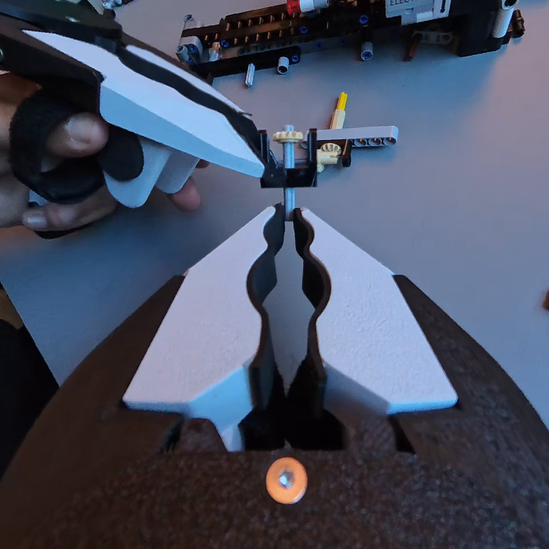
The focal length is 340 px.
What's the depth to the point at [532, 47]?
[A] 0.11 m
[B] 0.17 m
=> B
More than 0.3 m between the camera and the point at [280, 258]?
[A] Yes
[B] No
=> B
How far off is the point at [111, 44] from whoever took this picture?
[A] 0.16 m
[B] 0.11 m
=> A
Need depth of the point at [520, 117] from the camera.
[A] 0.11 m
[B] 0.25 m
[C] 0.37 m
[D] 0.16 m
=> D
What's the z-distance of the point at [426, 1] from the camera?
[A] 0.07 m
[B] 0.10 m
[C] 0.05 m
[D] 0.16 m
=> D
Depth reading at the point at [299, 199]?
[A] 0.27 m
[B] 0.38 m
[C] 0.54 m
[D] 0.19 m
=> D
